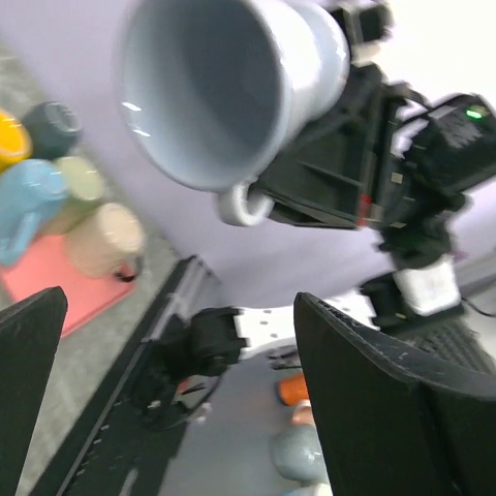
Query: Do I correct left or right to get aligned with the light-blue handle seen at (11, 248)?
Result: Left.
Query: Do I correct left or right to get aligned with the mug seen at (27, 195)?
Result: Left.
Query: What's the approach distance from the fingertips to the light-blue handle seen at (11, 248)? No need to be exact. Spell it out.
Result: Two hundred seventeen millimetres.
